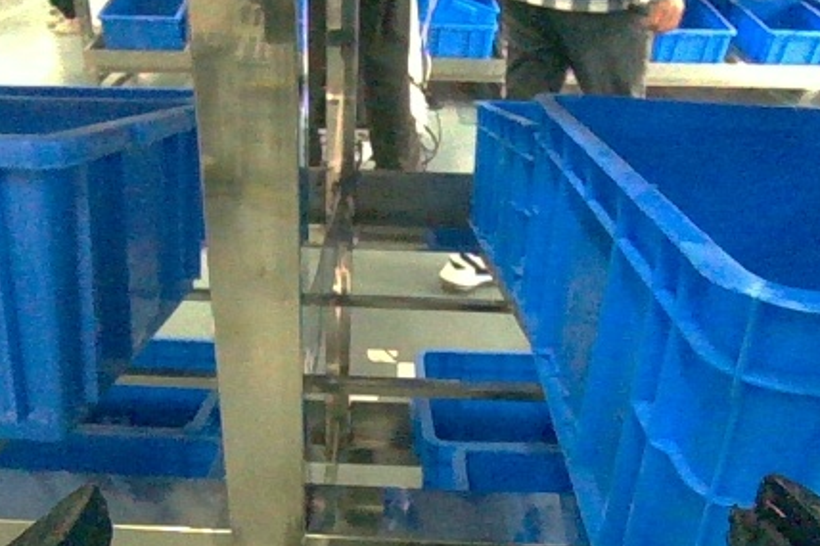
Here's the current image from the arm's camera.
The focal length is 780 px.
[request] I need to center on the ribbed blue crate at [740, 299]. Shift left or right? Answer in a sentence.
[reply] The ribbed blue crate at [740, 299] is positioned to the gripper's right.
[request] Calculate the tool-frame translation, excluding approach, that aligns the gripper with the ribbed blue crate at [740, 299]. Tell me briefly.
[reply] Shift 10.8 centimetres to the right and 4.5 centimetres down.
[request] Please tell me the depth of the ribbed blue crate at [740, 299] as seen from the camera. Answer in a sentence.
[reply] Seen from the camera, the ribbed blue crate at [740, 299] lies at a depth of 24.0 centimetres.
